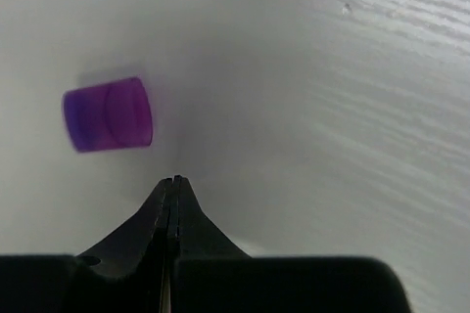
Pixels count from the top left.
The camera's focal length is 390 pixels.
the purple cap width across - 3.3 cm
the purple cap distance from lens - 14.3 cm
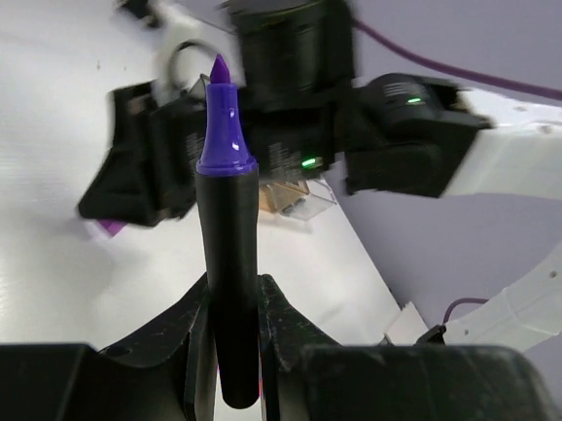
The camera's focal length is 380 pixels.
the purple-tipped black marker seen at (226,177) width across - 1.4 cm
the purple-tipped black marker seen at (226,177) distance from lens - 8.8 cm
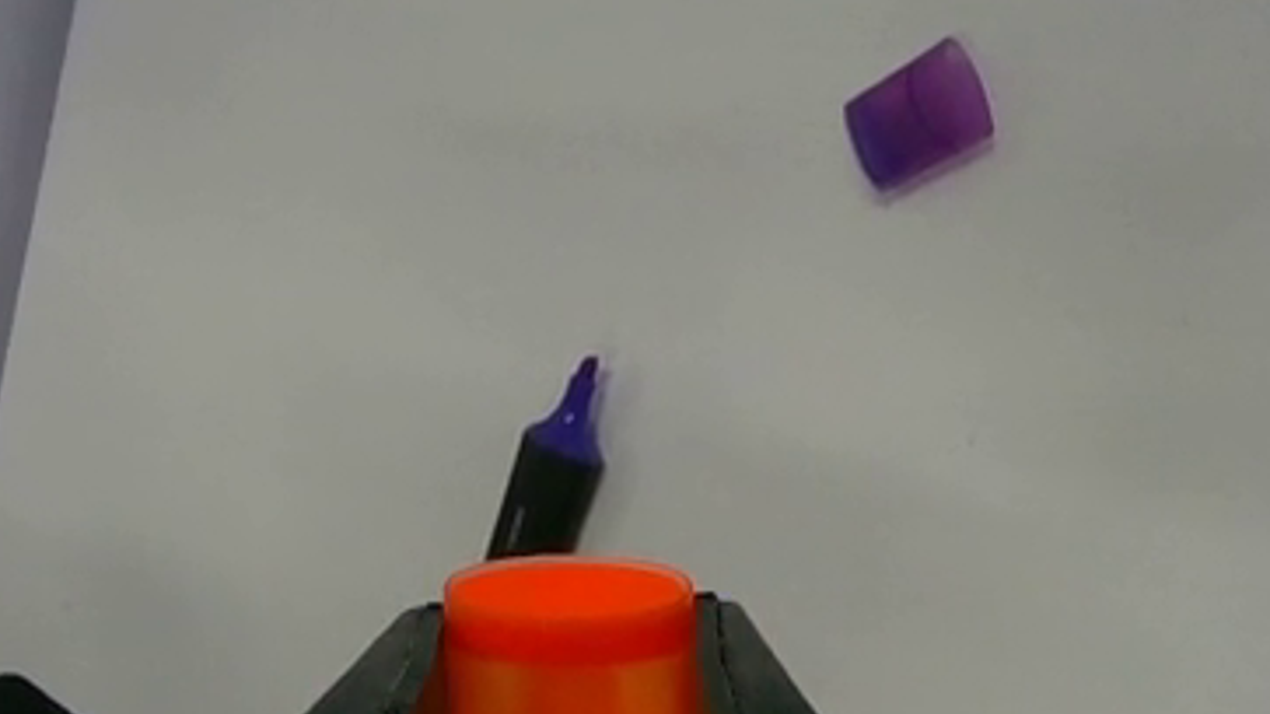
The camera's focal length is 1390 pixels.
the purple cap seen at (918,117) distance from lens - 32.2 cm
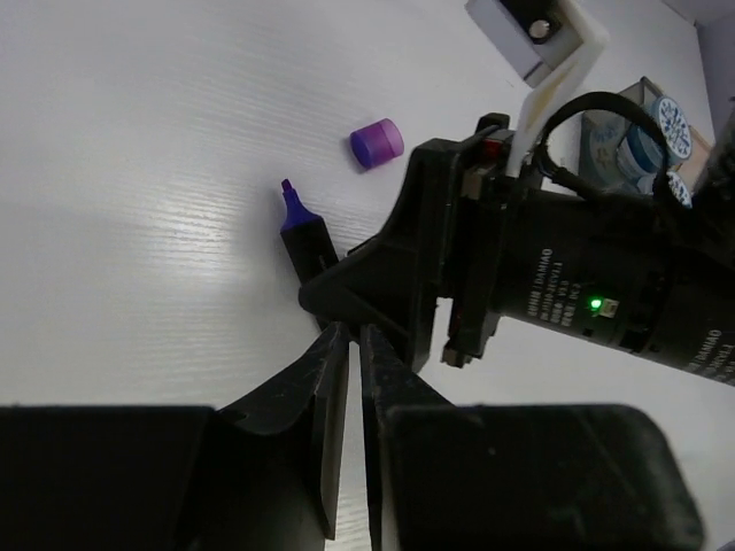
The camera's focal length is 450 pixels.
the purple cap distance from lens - 28.6 cm
